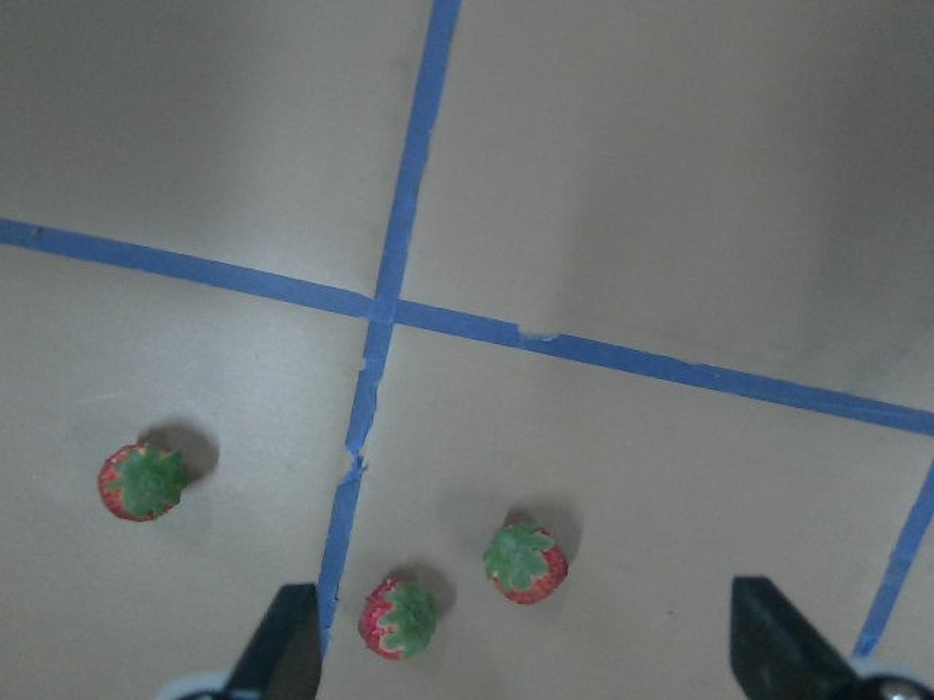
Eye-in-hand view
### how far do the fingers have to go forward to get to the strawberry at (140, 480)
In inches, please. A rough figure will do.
4 inches

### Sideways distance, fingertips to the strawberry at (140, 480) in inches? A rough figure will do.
5 inches left

